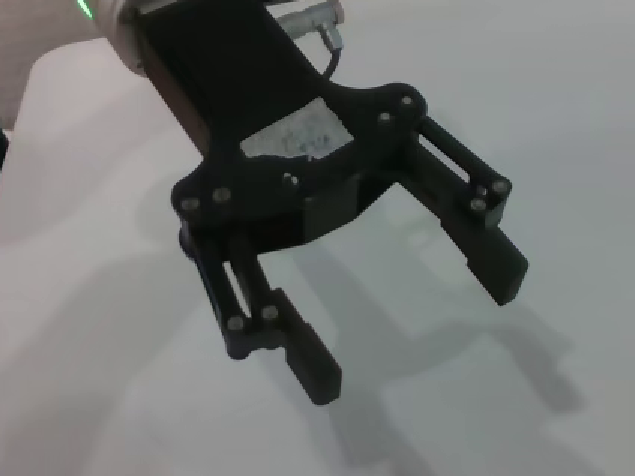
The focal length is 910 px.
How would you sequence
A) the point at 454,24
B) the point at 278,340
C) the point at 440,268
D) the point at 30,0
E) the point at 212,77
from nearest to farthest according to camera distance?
the point at 278,340 < the point at 212,77 < the point at 440,268 < the point at 454,24 < the point at 30,0

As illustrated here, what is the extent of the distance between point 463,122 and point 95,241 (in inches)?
8.48

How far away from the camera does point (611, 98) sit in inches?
20.16

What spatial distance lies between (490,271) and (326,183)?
0.198ft

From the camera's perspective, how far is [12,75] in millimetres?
2182

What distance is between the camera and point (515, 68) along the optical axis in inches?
21.85

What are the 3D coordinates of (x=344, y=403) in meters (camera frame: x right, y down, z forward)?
(0.011, 0.069, 0.376)

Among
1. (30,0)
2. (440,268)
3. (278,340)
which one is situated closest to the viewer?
(278,340)

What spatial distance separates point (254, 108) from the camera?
1.036ft

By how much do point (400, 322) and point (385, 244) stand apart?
0.182 feet

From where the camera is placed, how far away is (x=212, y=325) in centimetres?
42.5

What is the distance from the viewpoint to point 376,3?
655mm

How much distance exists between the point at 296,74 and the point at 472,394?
14.7 centimetres

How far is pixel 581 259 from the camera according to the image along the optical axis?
41.7 cm

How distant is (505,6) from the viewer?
61.8 cm

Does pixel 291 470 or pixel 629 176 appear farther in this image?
pixel 629 176

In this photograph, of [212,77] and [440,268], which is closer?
[212,77]

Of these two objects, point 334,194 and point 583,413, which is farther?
point 583,413

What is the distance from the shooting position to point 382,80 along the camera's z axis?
0.571 meters

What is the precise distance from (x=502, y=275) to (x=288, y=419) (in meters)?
0.126

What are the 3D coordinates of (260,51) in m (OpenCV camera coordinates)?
(-0.021, -0.068, 0.334)

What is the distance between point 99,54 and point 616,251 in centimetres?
40.9

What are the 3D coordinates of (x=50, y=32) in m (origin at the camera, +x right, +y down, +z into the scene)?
(-0.671, -0.516, 2.321)
